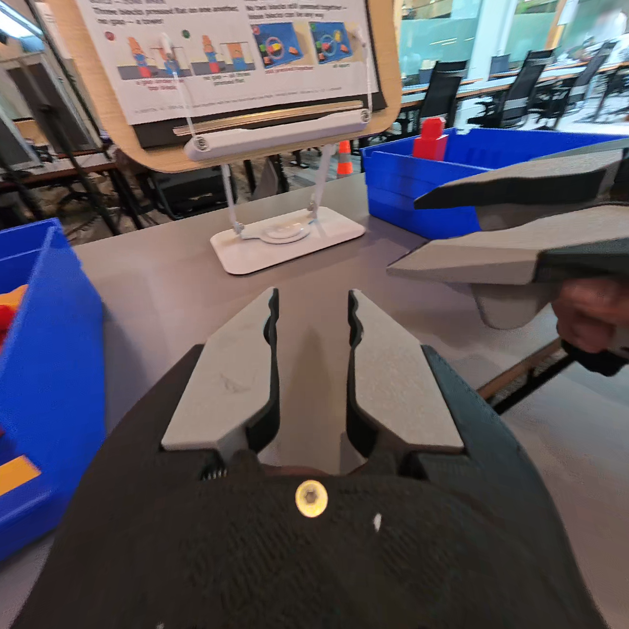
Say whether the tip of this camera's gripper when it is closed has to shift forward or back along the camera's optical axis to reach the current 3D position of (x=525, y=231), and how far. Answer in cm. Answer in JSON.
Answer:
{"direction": "back", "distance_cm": 3.9}

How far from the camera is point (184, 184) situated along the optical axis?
166.6cm

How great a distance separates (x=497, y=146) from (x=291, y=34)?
1.160 ft

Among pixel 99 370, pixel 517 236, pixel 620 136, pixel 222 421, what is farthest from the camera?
pixel 620 136

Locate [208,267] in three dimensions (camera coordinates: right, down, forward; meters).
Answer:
(-0.154, -0.068, 0.382)

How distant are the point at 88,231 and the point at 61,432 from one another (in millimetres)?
3630

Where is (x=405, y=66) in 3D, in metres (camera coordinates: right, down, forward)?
(1.722, -4.677, 4.981)

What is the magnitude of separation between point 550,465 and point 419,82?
6610 mm

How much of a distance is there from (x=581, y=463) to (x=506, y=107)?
4030 millimetres

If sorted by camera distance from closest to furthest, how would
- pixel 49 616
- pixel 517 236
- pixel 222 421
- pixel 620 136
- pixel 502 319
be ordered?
pixel 49 616, pixel 222 421, pixel 517 236, pixel 502 319, pixel 620 136

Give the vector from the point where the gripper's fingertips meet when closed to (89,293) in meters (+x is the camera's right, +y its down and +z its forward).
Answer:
(-0.252, -0.009, 0.143)

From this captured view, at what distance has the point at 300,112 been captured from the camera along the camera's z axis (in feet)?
0.969

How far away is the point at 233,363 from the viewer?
8.5cm

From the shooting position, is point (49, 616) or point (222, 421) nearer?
point (49, 616)

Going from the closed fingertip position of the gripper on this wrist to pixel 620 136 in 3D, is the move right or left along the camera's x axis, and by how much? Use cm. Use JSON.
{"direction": "right", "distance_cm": 35.3}

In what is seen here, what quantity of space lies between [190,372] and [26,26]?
290.8cm

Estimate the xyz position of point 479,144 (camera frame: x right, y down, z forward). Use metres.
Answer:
(0.280, -0.288, 0.447)

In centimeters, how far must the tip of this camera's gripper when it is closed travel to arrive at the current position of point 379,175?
33.4

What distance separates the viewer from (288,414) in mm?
196

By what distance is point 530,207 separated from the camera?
158 mm

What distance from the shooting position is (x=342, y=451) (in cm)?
17.2

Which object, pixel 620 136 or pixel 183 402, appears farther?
pixel 620 136

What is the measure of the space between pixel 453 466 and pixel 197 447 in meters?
0.059

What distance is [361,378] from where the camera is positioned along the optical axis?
0.080 m

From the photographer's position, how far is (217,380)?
0.260 feet

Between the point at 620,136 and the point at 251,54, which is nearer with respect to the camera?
the point at 251,54

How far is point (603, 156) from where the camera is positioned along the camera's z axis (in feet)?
0.441
